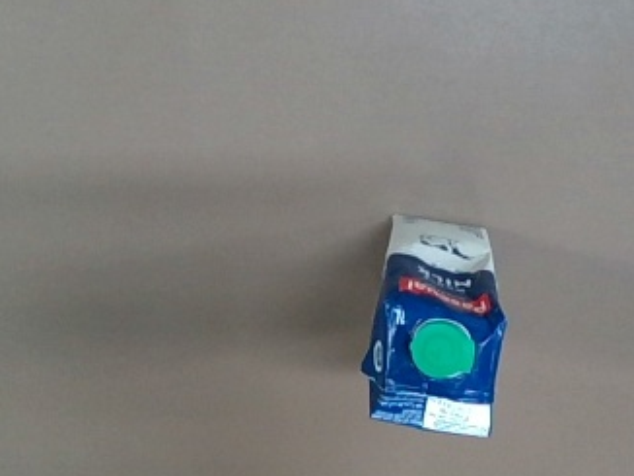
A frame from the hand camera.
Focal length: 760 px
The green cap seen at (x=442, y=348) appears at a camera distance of 40.7 centimetres.
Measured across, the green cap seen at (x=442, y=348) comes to 3.5 centimetres.
